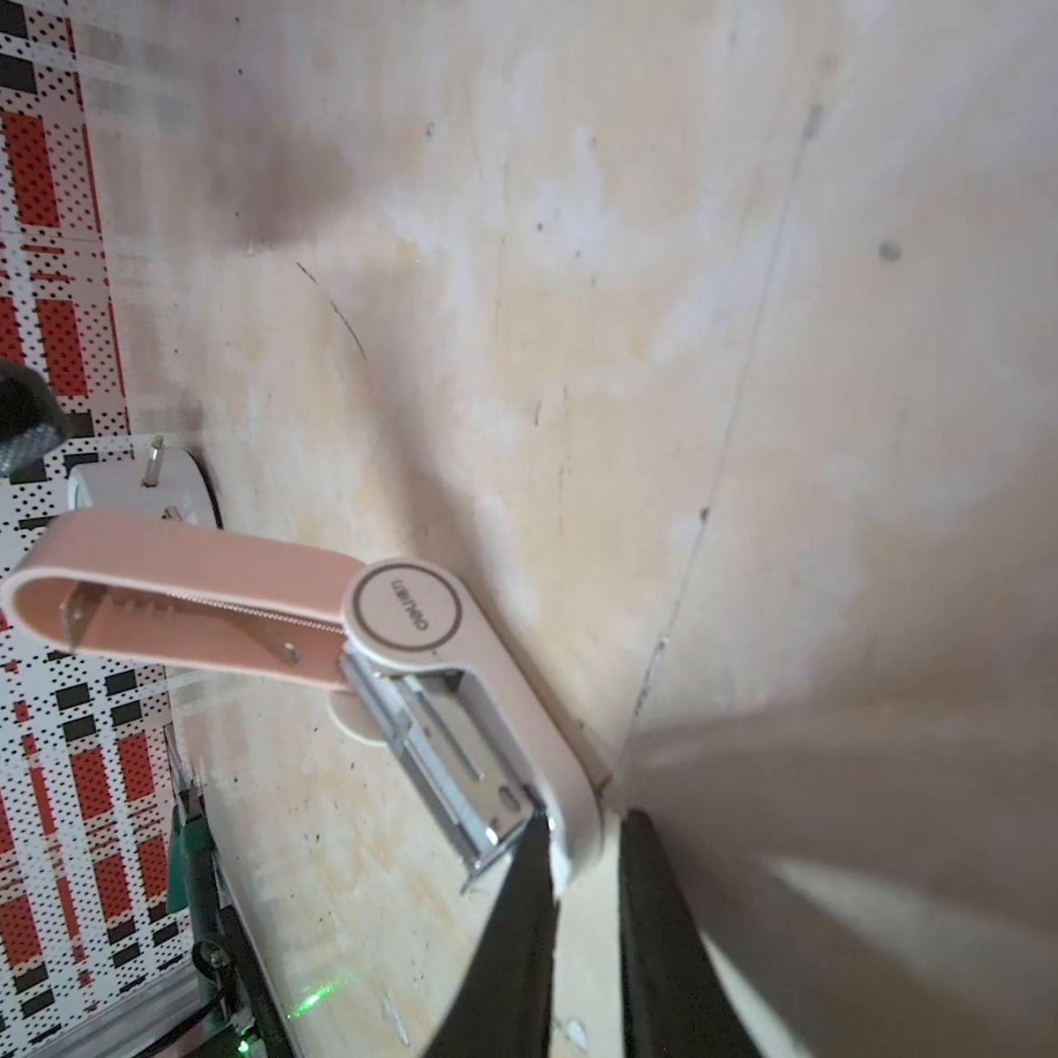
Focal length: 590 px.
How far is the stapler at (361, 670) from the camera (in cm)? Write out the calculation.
Real size ≈ 10.6 cm
Edge pixels: (76, 510), (596, 802)
Size in the image = √((596 - 76)² + (802 - 510)²) = 596 px
Distance from the camera = focal length · real size / size in the image = 590 · 10.6 / 596 = 10.5 cm
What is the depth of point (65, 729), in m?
0.53
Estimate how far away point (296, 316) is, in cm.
17.1
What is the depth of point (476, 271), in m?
0.10
